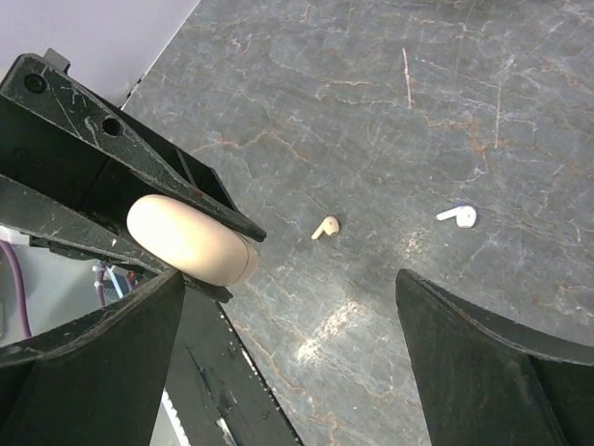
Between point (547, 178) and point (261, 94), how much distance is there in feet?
1.05

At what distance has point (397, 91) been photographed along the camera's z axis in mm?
377

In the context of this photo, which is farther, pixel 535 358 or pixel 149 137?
pixel 149 137

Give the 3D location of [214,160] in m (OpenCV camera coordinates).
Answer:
(-0.105, -0.079, 0.482)

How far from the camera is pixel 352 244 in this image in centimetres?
36.4

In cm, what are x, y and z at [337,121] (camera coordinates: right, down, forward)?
(4.4, -10.8, 40.3)

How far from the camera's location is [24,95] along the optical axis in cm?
15.3

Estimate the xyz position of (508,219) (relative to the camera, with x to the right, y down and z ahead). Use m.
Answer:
(0.170, -0.003, 0.302)

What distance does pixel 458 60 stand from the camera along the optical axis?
35.2cm

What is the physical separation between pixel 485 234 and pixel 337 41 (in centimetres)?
26.8

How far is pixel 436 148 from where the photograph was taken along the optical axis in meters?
0.34

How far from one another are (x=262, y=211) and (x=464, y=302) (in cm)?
33.2

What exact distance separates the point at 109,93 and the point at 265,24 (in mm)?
342

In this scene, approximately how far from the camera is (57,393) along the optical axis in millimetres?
69

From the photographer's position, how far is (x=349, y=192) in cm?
37.8

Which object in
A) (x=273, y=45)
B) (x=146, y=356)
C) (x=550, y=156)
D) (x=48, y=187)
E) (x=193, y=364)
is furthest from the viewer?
(x=273, y=45)

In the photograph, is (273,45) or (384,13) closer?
(384,13)

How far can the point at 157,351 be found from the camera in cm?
12.0

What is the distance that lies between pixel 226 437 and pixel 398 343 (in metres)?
0.21

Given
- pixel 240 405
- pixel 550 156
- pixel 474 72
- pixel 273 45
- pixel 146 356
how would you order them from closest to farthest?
pixel 146 356 → pixel 550 156 → pixel 474 72 → pixel 240 405 → pixel 273 45

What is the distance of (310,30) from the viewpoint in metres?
0.45

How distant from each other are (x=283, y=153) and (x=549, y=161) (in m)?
0.26

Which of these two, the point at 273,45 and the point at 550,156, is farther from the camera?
the point at 273,45
